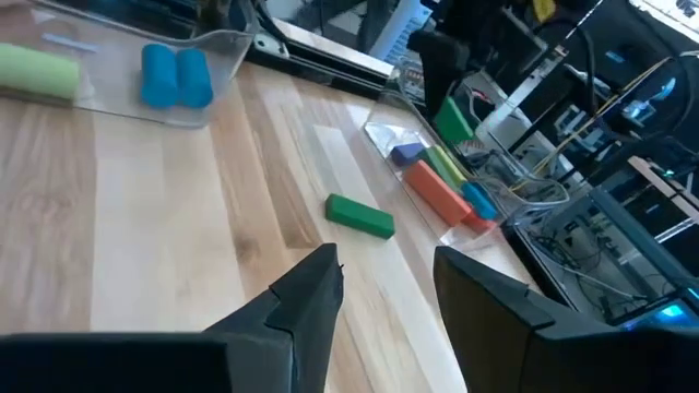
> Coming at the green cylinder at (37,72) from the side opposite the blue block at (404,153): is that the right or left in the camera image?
Left.
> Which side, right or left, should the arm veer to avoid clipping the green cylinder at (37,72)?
Right.
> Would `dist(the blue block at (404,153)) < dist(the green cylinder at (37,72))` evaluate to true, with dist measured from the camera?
No.
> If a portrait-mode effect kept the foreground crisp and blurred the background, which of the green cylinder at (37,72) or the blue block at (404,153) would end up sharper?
The green cylinder.
